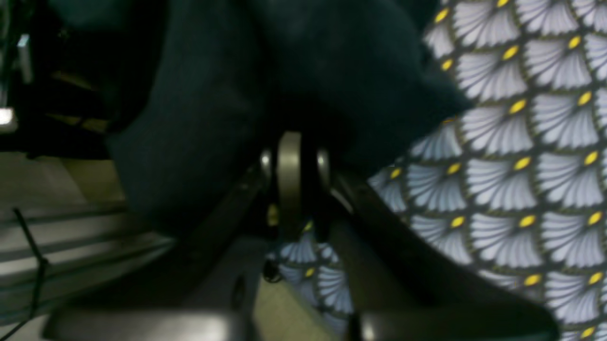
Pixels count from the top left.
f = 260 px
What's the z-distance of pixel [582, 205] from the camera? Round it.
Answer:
11cm
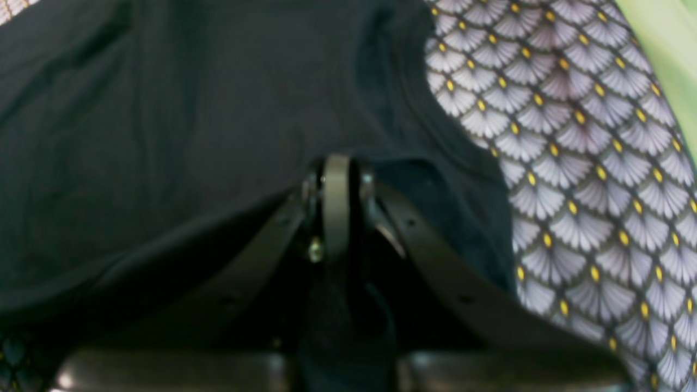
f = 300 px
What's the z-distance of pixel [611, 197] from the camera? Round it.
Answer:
19cm
